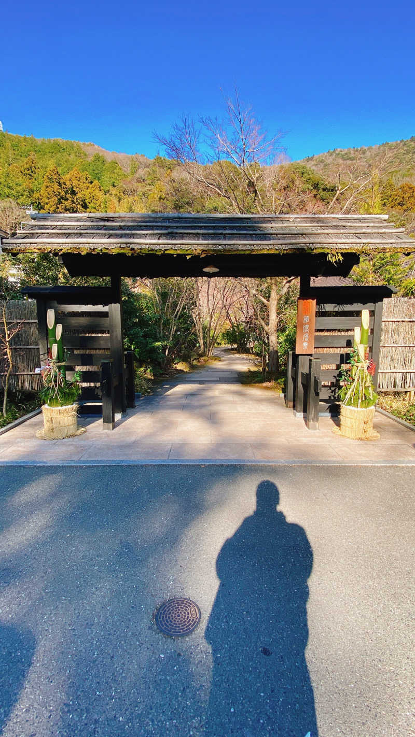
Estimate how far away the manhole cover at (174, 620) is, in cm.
189.8
